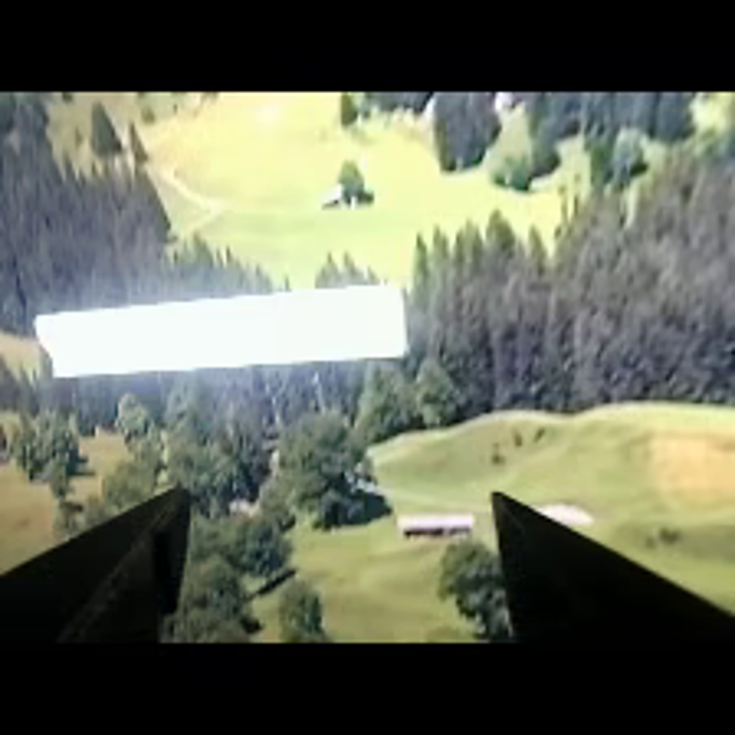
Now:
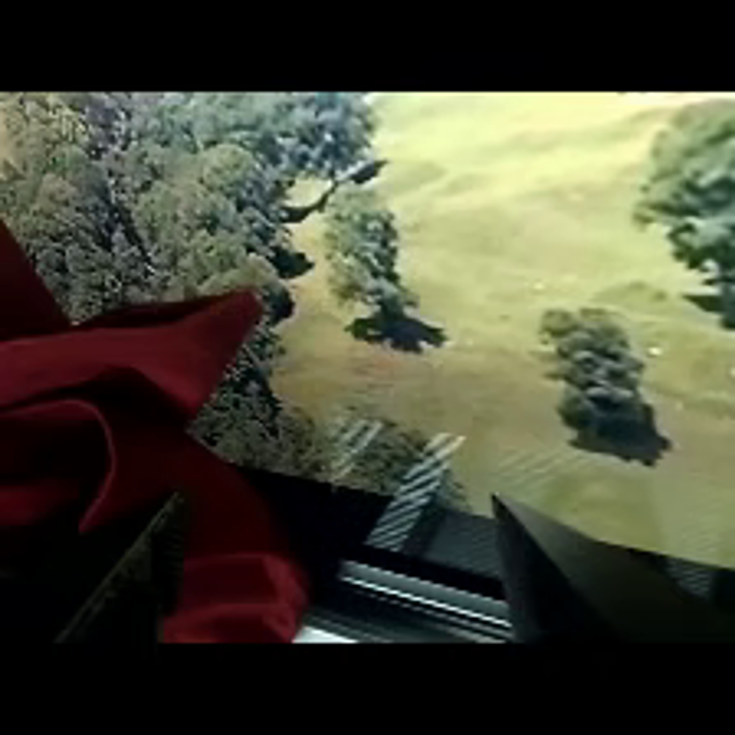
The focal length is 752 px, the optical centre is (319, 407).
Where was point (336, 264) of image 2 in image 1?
[285, 618]
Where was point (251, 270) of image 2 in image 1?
[229, 624]
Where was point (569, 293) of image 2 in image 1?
[422, 628]
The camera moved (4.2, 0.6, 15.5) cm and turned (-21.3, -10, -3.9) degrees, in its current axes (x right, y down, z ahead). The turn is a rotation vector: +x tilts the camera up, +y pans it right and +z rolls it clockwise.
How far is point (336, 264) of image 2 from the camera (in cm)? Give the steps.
In image 1: (285, 618)
Lens distortion: small
Corrected for the turn = (285, 618) rotated by (21.3, 10, 3.9) degrees = (413, 335)
Parallax in x = 413 - 336 = 77 px
Pixels from centre = 413 - 319 = 94 px
Depth = (focal length * move right - pixels from centre * move ahead) / parallax = (752 * 4.2 - 94 * 15.5) / 77 = (3158.4 - 1457) / 77 = 1701.4 / 77 = 22.1 cm
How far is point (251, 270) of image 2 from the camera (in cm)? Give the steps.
In image 1: (229, 624)
Lens distortion: small
Corrected for the turn = (229, 624) rotated by (21.3, 10, 3.9) degrees = (358, 336)
Parallax in x = 358 - 251 = 107 px
Pixels from centre = 358 - 319 = 39 px
Depth = (focal length * move right - pixels from centre * move ahead) / parallax = (752 * 4.2 - 39 * 15.5) / 107 = (3158.4 - 604.5) / 107 = 2553.9 / 107 = 23.9 cm
